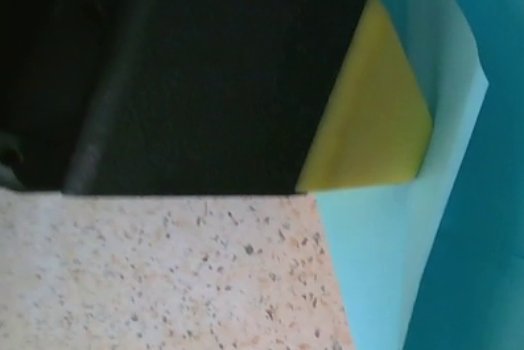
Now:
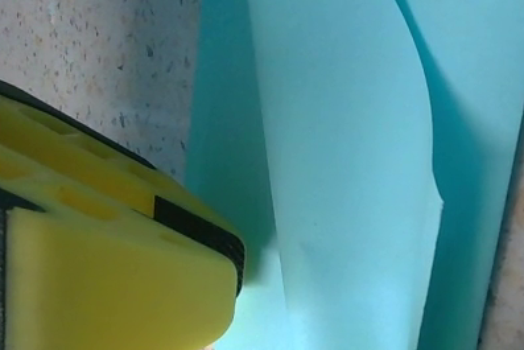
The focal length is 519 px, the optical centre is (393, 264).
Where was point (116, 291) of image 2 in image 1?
[390, 105]
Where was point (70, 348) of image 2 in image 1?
[358, 133]
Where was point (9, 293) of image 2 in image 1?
[347, 70]
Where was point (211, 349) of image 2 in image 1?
[329, 240]
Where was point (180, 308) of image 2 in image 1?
[406, 145]
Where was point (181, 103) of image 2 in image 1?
hidden
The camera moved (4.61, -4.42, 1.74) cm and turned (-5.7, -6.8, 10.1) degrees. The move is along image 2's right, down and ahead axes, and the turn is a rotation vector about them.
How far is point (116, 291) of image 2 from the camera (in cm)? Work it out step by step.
In image 1: (390, 105)
Lens distortion: small
Corrected for the turn = (390, 105) rotated by (5.7, 6.8, -10.1) degrees = (419, 44)
Parallax in x = 419 − 116 = 303 px
Pixels from centre = 419 − 393 = 26 px
Depth = (focal length × move right − pixels from centre × move ahead) / parallax = (519 × 4.61 − 26 × 1.74) / 303 = (2392.59 − 45.24) / 303 = 2347.35 / 303 = 7.7 cm
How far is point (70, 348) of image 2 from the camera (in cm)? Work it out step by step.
In image 1: (358, 133)
Lens distortion: small
Corrected for the turn = (358, 133) rotated by (5.7, 6.8, -10.1) degrees = (392, 80)
Parallax in x = 392 − 70 = 322 px
Pixels from centre = 392 − 393 = -1 px
Depth = (focal length × move right − pixels from centre × move ahead) / parallax = (519 × 4.61 − (-1) × 1.74) / 322 = (2392.59 − (-1.74)) / 322 = 2394.33 / 322 = 7.4 cm
